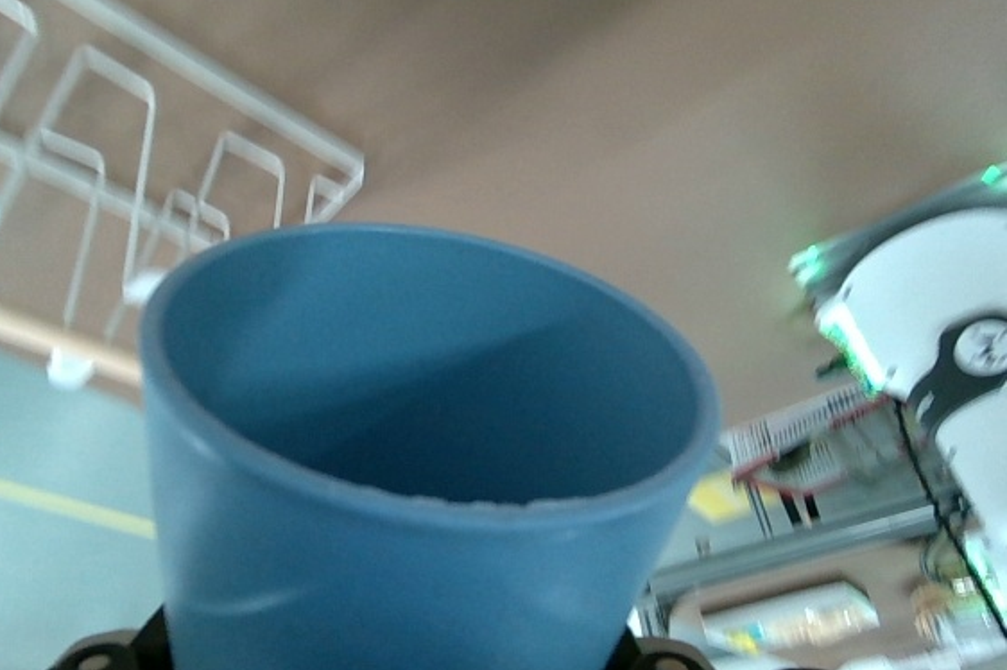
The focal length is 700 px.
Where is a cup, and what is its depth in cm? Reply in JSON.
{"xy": [418, 472], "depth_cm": 18.4}
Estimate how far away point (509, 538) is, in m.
0.10
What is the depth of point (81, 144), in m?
0.44
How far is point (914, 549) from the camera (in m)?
1.19
